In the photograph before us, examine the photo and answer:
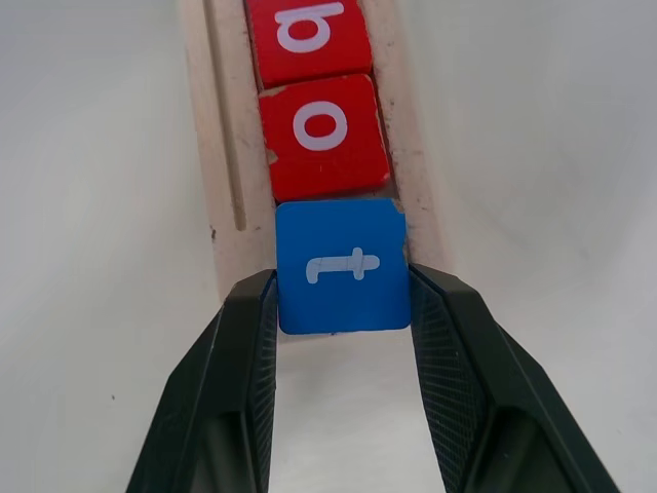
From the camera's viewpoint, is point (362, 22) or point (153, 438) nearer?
point (153, 438)

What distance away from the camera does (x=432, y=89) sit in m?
0.122

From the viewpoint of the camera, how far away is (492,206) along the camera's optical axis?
12.0 centimetres

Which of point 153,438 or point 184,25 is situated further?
point 184,25

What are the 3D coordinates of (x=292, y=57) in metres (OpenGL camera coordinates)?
(-0.008, 0.048, -0.102)

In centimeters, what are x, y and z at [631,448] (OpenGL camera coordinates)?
(8.7, -5.7, -11.3)

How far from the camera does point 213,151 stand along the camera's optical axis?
4.20 inches

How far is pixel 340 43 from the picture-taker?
0.102m

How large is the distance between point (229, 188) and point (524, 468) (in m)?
0.086

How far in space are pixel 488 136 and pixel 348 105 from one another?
4.8 centimetres

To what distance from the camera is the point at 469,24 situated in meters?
0.124

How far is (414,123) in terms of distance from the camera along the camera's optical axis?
10.8 cm

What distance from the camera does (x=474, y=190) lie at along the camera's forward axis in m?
0.120

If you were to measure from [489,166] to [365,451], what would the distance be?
0.088 meters

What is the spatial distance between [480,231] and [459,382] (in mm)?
64

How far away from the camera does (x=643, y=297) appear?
11.6 centimetres

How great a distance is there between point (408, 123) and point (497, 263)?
48 millimetres

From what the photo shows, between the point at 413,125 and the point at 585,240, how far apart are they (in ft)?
0.205

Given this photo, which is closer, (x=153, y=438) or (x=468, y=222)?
(x=153, y=438)

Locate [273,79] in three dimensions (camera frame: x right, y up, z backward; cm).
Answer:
(-1.2, 4.2, -10.2)

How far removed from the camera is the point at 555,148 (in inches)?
4.77
